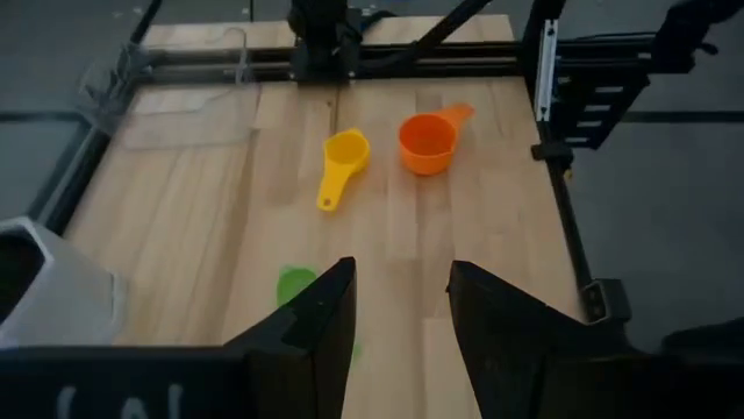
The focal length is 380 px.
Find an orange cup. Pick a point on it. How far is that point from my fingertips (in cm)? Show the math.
Where the fingertips would meet: pixel (409, 279), depth ≈ 11.0 cm
Orange cup: pixel (430, 129), depth ≈ 58.0 cm
Ahead = object depth − fingertip depth = 58.0 − 11.0 = 47.0 cm
Right of the fingertips ≈ 7.7 cm
Down from the fingertips ≈ -14.8 cm
Straight-line distance = √(ahead² + right² + down²) = √(47.0² + 7.7² + (-14.8)²) = 49.9 cm
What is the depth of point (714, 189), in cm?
157.0
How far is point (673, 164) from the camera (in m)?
1.644
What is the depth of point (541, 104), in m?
0.627
